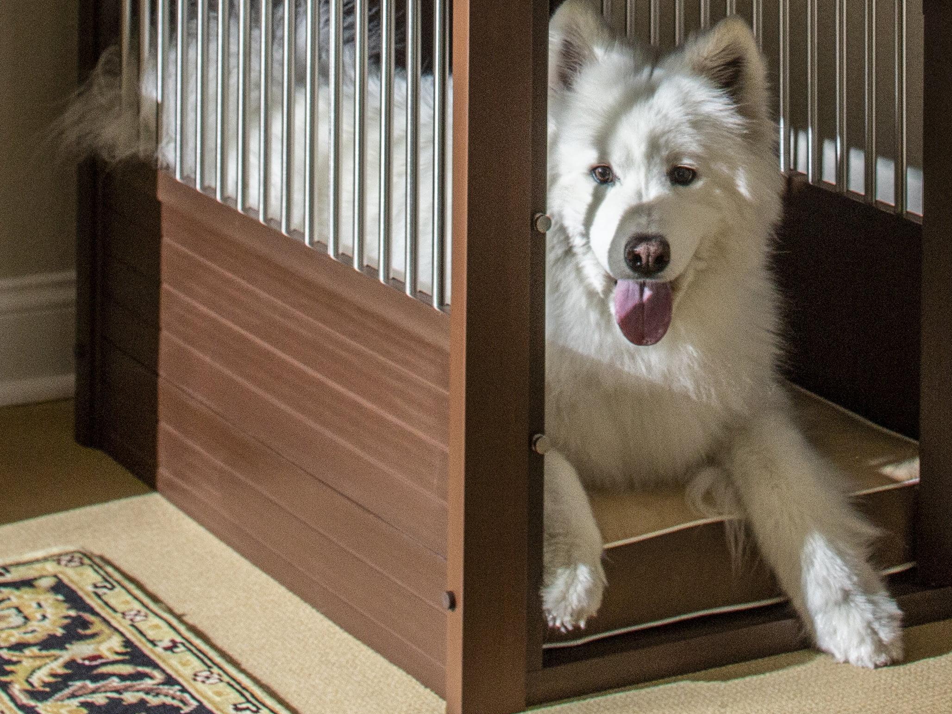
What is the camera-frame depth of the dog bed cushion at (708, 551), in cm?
183.6
